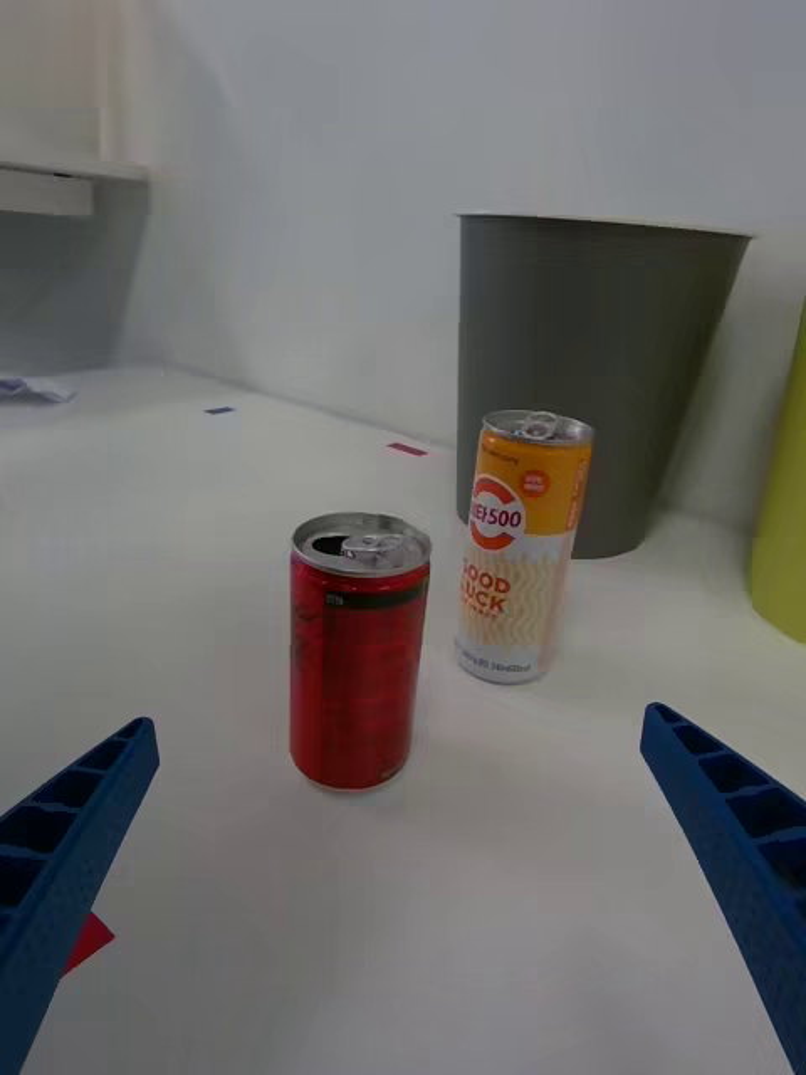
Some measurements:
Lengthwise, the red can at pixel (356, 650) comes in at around 4.5 in.
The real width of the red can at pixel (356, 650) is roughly 1.9 in.
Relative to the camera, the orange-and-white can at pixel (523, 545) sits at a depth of 12.1 in.
